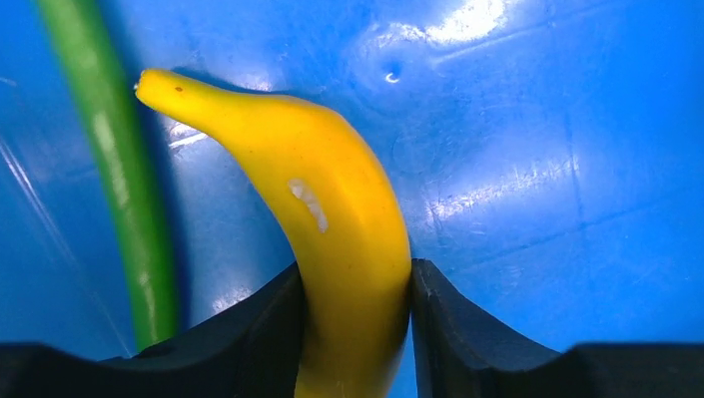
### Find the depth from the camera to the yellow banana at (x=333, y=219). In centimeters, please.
11.8 cm

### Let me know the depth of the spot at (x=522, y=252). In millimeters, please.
160 mm

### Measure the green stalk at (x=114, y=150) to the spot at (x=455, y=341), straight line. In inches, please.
4.4 in

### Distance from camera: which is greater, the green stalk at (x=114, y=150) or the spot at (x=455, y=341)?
the green stalk at (x=114, y=150)

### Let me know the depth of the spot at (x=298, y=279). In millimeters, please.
125 mm

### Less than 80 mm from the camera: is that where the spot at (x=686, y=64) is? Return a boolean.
false

